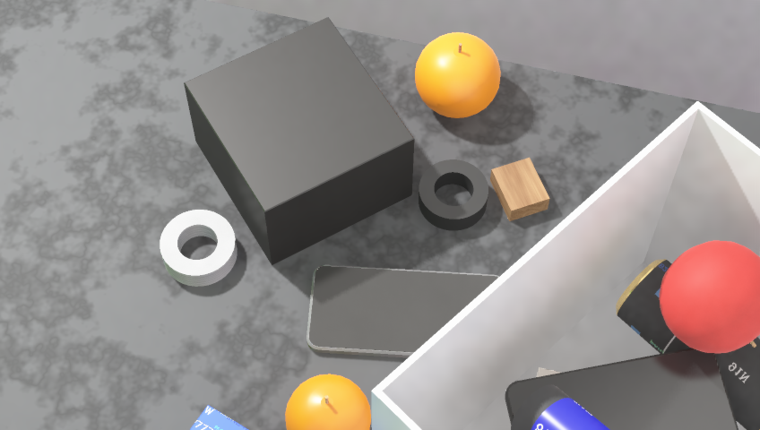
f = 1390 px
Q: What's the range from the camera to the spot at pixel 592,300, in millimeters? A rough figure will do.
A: 1073 millimeters
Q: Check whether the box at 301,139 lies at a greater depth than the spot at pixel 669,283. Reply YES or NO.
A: YES
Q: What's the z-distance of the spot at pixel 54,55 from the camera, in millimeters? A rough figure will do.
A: 1217 millimeters
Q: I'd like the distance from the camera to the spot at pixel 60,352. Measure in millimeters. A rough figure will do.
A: 1076 millimeters
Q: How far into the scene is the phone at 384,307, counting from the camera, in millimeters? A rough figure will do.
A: 1087 millimeters
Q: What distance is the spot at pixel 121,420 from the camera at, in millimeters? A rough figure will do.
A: 1049 millimeters
